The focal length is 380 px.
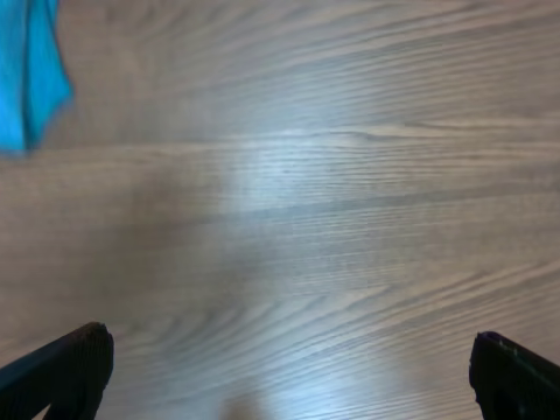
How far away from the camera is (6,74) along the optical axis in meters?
0.286

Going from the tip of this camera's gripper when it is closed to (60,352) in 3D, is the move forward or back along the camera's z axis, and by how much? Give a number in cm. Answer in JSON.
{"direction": "back", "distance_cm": 1.8}

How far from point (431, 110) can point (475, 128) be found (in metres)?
0.054

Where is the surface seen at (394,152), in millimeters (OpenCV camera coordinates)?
(117, -59, 380)

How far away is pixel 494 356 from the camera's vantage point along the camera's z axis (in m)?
0.084

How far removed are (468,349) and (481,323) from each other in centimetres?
3.1

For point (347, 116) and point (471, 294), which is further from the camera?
point (471, 294)

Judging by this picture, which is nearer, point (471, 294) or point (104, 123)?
point (104, 123)

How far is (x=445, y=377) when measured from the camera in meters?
0.400

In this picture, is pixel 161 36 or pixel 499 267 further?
pixel 499 267

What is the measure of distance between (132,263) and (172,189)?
76mm

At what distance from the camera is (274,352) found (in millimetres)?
374

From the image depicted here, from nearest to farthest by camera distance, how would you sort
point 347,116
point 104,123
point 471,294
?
point 104,123 < point 347,116 < point 471,294

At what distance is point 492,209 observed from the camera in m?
0.398

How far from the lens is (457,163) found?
1.281 ft

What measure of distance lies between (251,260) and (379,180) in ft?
0.495

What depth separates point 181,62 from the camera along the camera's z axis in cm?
34.9

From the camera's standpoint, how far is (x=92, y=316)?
34.9 centimetres

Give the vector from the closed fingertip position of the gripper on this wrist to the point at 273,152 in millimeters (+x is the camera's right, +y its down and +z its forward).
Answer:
(-8, -89, 269)

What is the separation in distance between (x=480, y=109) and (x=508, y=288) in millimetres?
198

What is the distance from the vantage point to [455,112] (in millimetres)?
387

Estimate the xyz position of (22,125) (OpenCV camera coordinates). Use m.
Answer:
(-0.197, -0.065, 0.295)

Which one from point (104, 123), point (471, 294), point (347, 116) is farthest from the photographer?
point (471, 294)

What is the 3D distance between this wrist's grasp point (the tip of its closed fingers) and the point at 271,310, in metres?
0.284

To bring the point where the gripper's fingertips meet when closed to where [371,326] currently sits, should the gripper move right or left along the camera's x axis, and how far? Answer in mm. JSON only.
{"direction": "right", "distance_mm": 92}

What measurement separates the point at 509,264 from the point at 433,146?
157mm

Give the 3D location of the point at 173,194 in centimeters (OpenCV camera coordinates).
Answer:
(-9.8, -1.4, 35.4)
